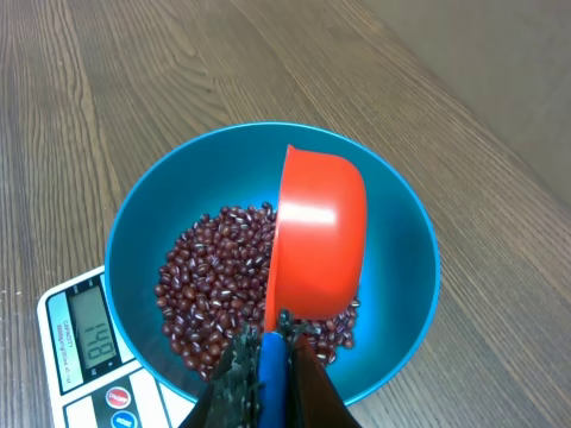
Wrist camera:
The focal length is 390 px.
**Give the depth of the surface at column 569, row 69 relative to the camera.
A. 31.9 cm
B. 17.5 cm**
A.

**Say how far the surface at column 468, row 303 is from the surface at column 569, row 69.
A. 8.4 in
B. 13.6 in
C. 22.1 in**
A.

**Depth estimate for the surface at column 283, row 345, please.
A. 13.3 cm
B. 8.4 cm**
B.

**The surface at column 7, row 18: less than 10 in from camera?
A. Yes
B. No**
B.

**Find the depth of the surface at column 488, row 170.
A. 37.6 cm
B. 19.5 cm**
A.

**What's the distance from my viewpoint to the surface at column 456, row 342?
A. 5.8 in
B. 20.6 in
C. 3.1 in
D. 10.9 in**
D.

